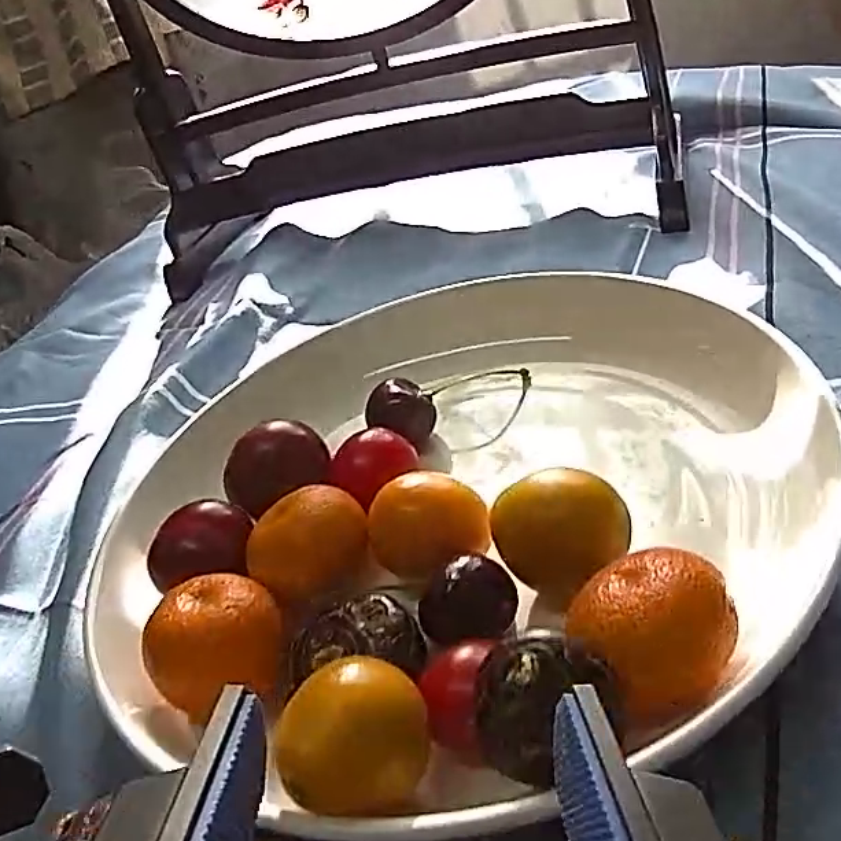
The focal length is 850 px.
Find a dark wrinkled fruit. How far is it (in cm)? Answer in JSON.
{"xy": [526, 672], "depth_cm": 18.2}
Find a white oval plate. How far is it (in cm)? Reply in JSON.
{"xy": [670, 394], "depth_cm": 30.7}
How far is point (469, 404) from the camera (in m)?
0.345
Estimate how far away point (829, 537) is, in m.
0.203
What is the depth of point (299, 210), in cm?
60.3
